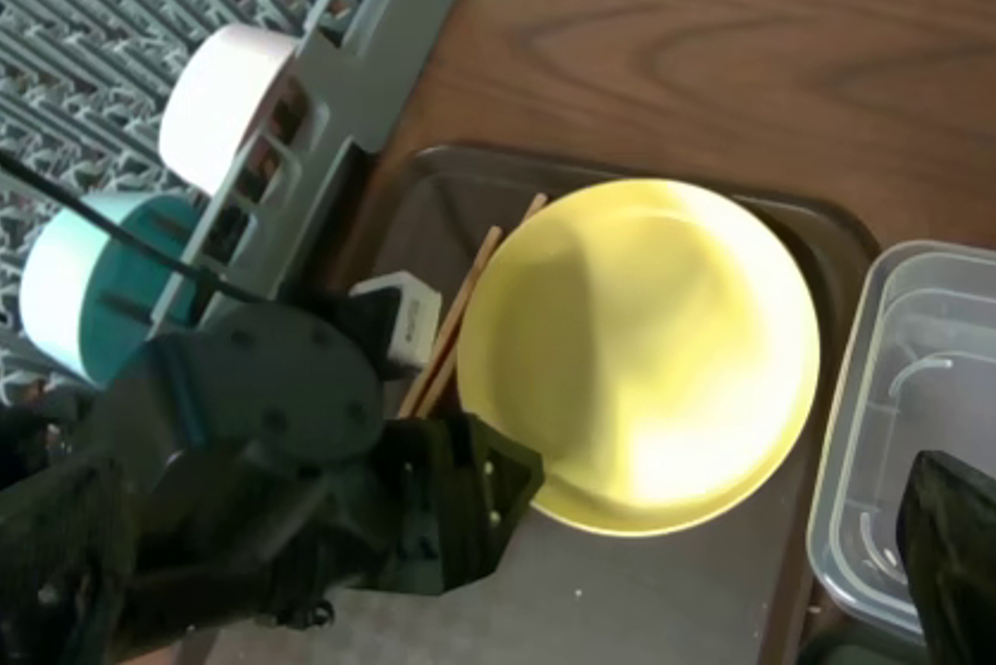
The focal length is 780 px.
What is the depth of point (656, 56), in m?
0.483
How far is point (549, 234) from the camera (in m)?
0.443
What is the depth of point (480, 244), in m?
0.469
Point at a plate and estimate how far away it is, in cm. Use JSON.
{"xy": [639, 353], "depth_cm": 40.9}
